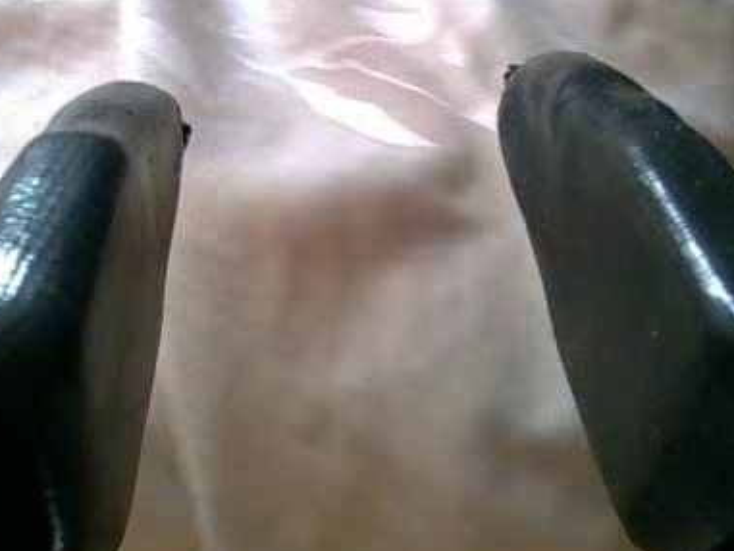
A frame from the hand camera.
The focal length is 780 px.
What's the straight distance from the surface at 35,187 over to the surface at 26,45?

Estimated: 10.1 cm.

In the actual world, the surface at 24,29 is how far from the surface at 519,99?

It comes to 10.2 cm.

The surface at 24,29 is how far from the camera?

The depth is 14.8 cm.

